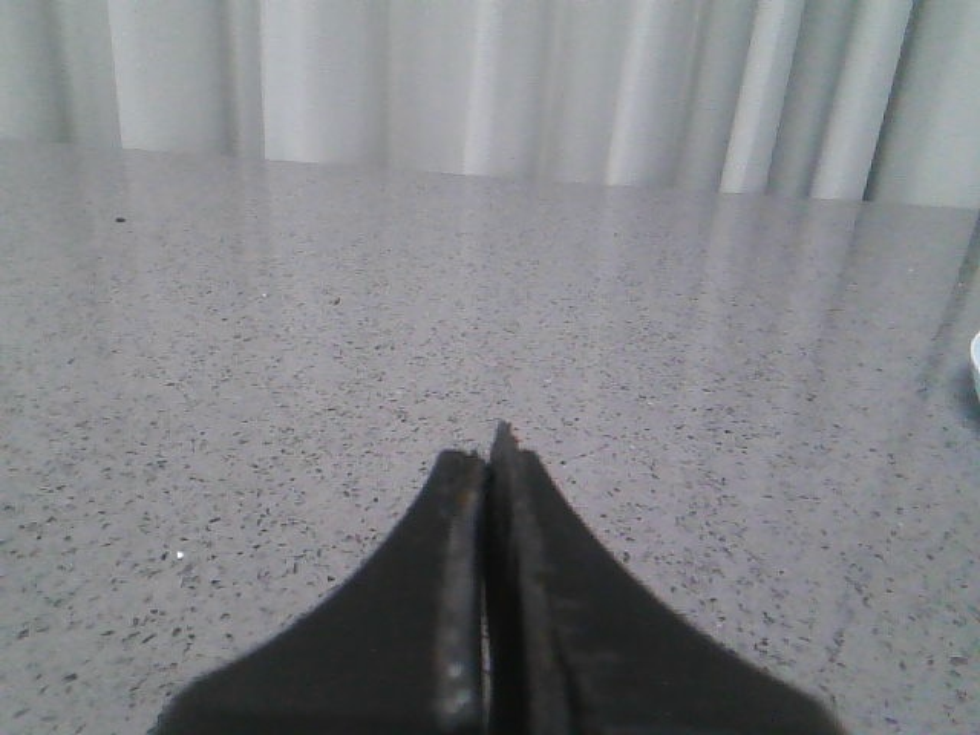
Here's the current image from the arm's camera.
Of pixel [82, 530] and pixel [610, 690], pixel [610, 690] is higher.
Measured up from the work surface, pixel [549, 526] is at 9.4 cm.
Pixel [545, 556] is 9.6 cm above the work surface.
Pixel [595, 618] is 9.9 cm above the work surface.
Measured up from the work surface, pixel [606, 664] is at 10.2 cm.
